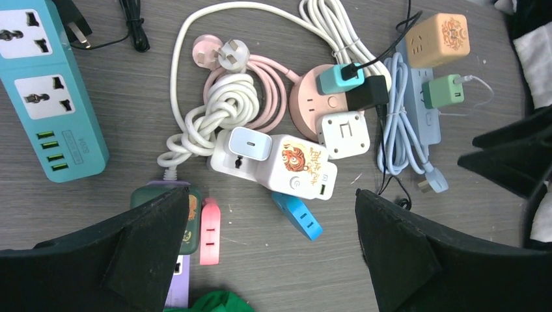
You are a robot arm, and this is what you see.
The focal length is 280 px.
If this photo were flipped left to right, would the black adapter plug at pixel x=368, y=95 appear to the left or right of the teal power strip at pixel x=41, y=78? Left
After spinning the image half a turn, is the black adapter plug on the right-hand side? No
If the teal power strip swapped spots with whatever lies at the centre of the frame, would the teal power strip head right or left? Right
